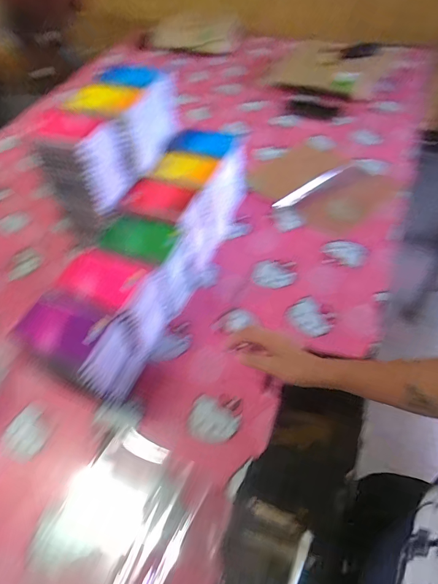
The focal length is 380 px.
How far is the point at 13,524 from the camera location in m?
0.592

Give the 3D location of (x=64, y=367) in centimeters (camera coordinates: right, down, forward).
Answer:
(-22.9, 11.2, 56.7)

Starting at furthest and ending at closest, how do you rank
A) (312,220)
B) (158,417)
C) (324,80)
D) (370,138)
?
(324,80) > (370,138) > (312,220) > (158,417)

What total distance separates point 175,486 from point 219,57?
1499 millimetres

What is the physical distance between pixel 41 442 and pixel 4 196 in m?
0.668

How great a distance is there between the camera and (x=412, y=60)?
1460mm

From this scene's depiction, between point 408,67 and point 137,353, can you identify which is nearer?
point 137,353

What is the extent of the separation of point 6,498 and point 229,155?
750 millimetres

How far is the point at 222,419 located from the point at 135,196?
43.3cm

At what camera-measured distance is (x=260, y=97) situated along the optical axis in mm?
1361

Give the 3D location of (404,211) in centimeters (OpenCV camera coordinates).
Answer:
(47.4, -20.6, 97.7)

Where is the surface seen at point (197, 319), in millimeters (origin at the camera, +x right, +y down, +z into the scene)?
(-41, 53, 720)

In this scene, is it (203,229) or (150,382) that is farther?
(203,229)

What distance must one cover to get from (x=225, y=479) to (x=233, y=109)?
42.78 inches

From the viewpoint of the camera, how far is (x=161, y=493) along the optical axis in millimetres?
560

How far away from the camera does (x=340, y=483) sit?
1.770 feet

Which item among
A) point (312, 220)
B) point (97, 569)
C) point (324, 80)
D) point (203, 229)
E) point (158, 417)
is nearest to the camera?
point (97, 569)

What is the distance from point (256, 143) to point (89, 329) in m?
0.903

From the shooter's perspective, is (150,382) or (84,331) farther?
(150,382)

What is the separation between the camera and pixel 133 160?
0.738 metres

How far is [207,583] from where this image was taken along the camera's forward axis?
1.655 ft

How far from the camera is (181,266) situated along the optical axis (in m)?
0.738

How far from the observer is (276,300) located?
0.746 metres
